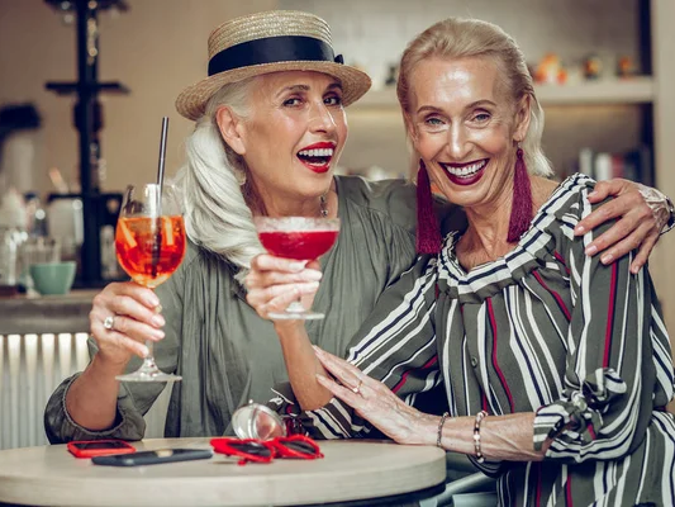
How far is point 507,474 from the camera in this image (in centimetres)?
220

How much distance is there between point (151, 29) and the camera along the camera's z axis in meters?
6.68

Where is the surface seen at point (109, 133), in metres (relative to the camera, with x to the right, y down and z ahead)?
(-1.37, -0.72, 6.67)

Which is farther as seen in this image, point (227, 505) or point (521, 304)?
point (521, 304)

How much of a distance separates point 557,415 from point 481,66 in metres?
0.72

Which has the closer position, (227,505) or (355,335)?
(227,505)

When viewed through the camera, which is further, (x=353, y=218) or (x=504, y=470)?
(x=353, y=218)

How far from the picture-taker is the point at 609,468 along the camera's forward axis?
2.06 metres

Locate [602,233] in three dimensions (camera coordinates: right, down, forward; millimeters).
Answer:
(497, -37, 2079)

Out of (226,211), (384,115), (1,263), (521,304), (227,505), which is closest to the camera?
(227,505)

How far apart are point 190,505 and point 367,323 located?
3.00ft

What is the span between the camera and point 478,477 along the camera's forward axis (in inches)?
97.5

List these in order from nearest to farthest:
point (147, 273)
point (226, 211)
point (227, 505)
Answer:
point (227, 505) < point (147, 273) < point (226, 211)

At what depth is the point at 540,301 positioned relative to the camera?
215 centimetres

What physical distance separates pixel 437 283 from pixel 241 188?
1.97 ft

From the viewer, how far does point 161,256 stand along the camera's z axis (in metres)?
1.83

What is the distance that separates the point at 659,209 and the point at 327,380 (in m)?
0.73

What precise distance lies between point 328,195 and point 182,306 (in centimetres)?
46

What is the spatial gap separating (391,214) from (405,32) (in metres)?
3.51

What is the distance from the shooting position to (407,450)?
189cm

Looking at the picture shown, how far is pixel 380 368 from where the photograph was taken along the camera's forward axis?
2.33 metres

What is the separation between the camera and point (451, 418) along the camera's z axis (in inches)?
79.5

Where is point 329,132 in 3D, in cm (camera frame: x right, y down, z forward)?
(-2, -27, 245)
